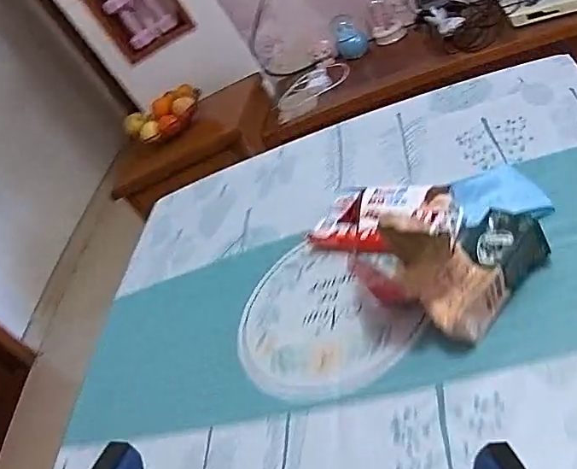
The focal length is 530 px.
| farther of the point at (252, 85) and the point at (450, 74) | the point at (252, 85) |
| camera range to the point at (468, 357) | 1.2 ft |
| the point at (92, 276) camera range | 7.7 ft |
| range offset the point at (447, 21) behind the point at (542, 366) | 3.5 ft |
